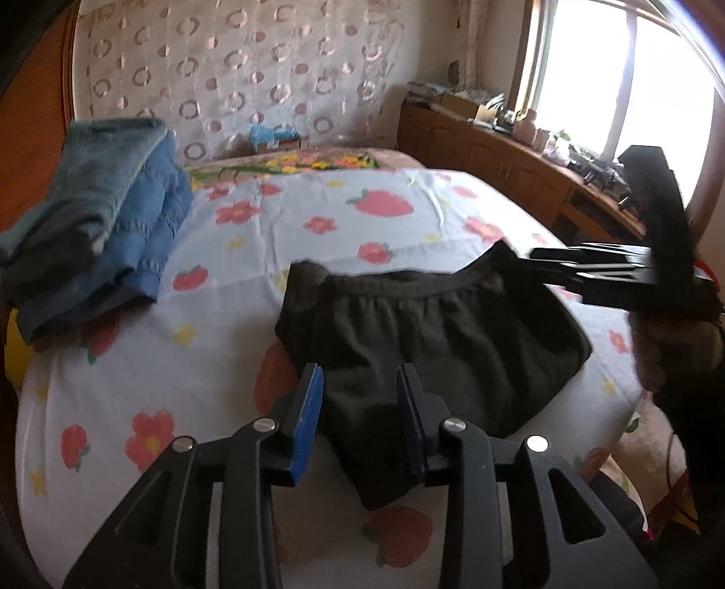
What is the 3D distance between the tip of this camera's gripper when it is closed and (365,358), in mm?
9

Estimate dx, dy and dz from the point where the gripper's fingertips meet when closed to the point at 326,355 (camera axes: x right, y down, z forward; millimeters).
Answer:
(-17, -7, 9)

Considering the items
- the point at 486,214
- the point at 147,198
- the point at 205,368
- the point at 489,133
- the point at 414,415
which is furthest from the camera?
the point at 489,133

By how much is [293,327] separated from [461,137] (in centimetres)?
177.5

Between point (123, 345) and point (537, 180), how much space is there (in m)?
1.547

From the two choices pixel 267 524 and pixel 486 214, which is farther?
pixel 486 214

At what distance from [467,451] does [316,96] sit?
2.104 metres

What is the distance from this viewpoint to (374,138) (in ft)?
6.274

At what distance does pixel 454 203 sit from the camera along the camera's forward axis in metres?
0.343

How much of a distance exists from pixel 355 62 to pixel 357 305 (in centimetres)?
208.5

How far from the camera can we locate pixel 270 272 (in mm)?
208

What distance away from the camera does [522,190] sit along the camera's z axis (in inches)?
46.95

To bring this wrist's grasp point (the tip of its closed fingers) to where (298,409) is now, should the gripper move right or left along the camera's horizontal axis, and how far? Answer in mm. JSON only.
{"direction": "left", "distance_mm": 19}

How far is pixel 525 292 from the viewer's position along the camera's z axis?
0.191m

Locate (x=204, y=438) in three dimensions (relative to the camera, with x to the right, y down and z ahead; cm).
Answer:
(-8.1, 7.1, 11.5)

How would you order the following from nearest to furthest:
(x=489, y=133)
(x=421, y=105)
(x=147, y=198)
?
(x=147, y=198) → (x=489, y=133) → (x=421, y=105)

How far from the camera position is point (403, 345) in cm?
14.9

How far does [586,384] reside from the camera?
0.516 ft

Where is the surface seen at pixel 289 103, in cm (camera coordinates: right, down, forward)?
(-48.6, -135.9, 151.6)

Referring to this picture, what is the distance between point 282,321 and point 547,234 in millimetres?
377

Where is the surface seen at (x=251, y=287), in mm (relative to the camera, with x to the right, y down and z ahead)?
(-80, -10, 194)

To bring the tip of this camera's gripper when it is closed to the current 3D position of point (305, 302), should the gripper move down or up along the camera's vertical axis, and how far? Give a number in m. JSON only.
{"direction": "up", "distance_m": 0.034}

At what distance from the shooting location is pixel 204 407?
0.128 metres

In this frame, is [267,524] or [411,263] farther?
[411,263]

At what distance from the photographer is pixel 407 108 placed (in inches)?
69.03

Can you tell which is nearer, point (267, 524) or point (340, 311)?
point (267, 524)

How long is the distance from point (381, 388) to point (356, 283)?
2.42 inches
